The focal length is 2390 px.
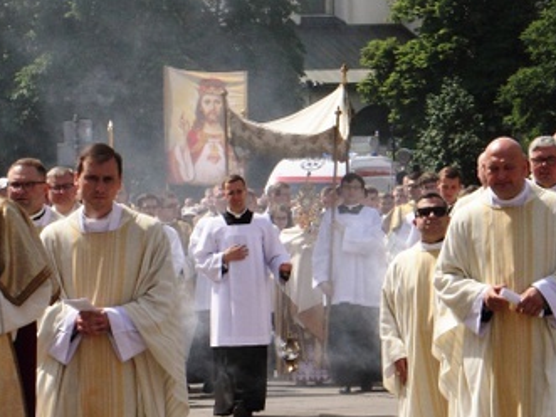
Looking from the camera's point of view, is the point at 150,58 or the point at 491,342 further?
the point at 150,58

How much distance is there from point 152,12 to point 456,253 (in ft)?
182

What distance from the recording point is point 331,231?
2144 cm

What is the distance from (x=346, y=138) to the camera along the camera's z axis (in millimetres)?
25710

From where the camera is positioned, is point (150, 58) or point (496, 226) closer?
point (496, 226)

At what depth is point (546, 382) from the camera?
1026 centimetres

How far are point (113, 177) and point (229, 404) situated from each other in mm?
8859

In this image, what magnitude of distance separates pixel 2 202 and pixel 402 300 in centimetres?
412

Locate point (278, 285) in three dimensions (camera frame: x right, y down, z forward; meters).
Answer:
(0.00, 0.73, 22.78)

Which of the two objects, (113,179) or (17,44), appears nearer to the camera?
(113,179)

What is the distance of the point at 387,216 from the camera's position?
2405cm

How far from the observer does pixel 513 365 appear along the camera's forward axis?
34.0 ft

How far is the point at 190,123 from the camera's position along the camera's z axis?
35394 millimetres

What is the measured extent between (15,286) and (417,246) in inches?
177

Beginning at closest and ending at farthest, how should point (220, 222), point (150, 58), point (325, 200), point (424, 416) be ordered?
point (424, 416), point (220, 222), point (325, 200), point (150, 58)

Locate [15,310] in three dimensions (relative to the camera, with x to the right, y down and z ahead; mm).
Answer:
(-920, 358, 8470)

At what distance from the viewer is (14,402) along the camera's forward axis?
8.55m

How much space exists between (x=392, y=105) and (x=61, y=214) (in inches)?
2609

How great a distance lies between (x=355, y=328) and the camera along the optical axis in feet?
70.9

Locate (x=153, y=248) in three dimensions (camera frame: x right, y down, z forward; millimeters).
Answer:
(-526, 167, 10178)

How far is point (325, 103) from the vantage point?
101 ft

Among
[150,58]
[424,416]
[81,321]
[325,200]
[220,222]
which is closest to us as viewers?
[81,321]

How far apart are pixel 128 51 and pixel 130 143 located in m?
2.55
